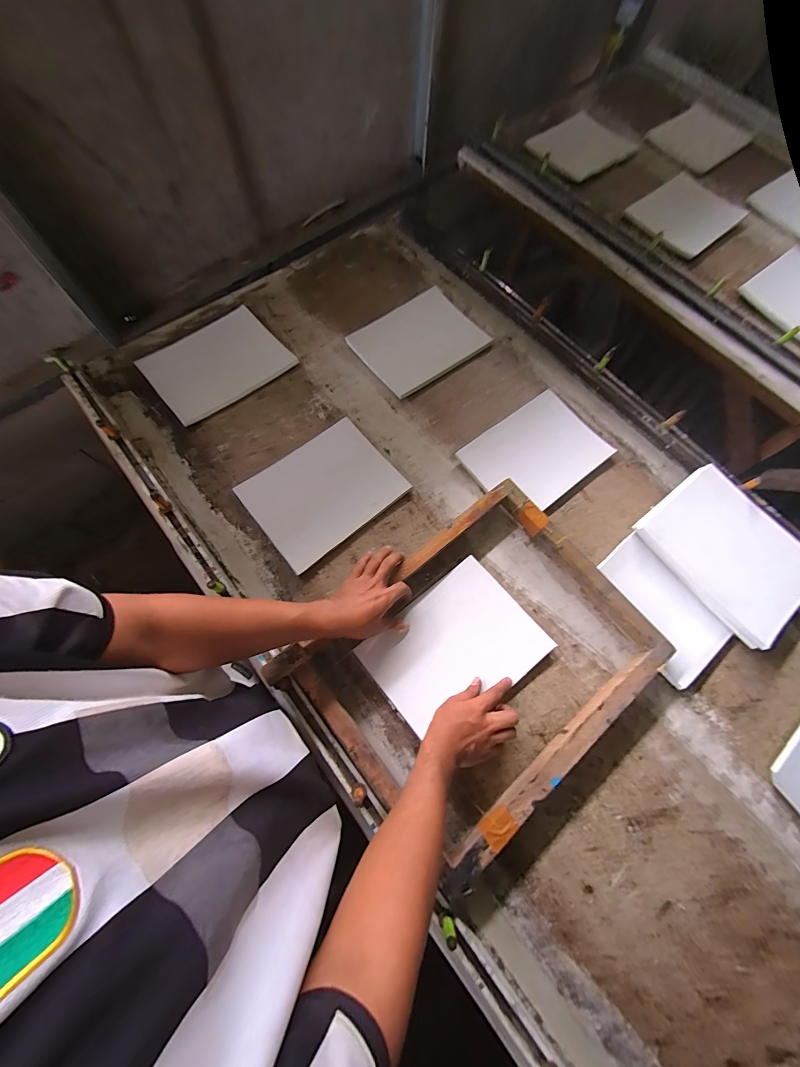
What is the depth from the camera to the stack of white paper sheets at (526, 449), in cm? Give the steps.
Opposite edges: (485, 491), (577, 415)
Real span parallel to the image plane ~ 24.3 cm
Span in the image = sqrt((577 - 485)**2 + (491 - 415)**2) = 119 px
Focal length ~ 370 px
Depth = focal length * real span / span in the image = 370 * 24.3 / 119 = 75.6 cm
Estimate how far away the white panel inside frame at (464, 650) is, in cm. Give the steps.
Opposite edges: (390, 702), (516, 600)
Real span parallel to the image plane ~ 27.2 cm
Span in the image = sqrt((516 - 390)**2 + (702 - 600)**2) = 162 px
Depth = focal length * real span / span in the image = 370 * 27.2 / 162 = 62.1 cm
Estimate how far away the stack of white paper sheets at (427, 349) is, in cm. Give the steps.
Opposite edges: (370, 370), (463, 313)
Real span parallel to the image plane ~ 24.9 cm
Span in the image = sqrt((463 - 370)**2 + (370 - 313)**2) = 109 px
Depth = focal length * real span / span in the image = 370 * 24.9 / 109 = 84.5 cm
